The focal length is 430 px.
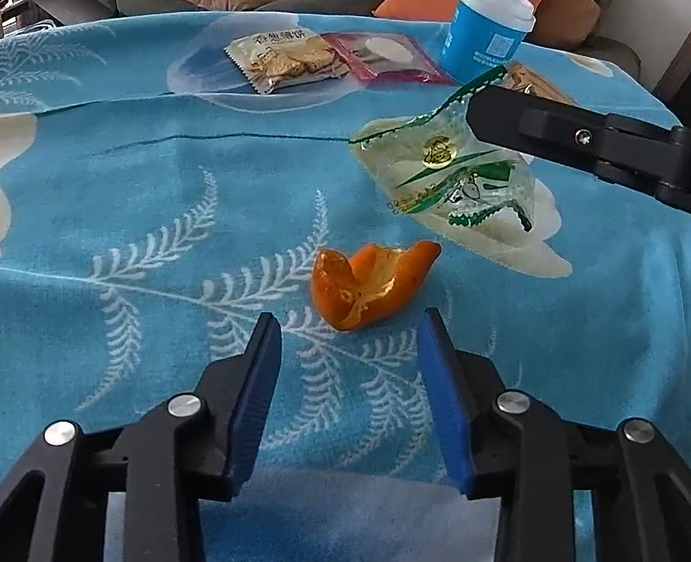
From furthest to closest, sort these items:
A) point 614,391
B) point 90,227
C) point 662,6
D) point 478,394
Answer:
point 662,6 > point 614,391 > point 90,227 > point 478,394

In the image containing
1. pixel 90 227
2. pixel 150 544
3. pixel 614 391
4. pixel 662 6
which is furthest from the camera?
pixel 662 6

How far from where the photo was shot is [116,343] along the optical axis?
12.5cm

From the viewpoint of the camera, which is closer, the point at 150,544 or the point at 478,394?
the point at 150,544

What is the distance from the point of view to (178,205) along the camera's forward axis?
0.16 meters

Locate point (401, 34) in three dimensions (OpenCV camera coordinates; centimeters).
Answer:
(4.3, -18.5, 28.6)

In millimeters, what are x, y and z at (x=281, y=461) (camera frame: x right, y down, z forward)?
(-19, 55, 122)

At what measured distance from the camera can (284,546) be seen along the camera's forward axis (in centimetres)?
10.8

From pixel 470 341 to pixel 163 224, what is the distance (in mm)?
126

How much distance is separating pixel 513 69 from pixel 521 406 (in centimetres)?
30.2

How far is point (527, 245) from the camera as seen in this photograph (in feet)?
0.67

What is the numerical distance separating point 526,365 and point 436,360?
84mm

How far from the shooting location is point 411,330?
0.521 ft

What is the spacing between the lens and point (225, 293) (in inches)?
5.78

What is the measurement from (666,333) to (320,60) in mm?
254

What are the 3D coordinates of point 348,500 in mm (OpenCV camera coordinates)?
(1, 69, 121)

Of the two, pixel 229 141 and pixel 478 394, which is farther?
pixel 229 141

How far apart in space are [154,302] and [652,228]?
30.4 centimetres

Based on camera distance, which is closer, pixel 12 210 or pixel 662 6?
pixel 12 210

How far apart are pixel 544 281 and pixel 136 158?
7.70 inches

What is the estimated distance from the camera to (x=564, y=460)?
0.06 metres

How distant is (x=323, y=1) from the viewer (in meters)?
0.99

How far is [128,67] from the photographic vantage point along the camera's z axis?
194 mm
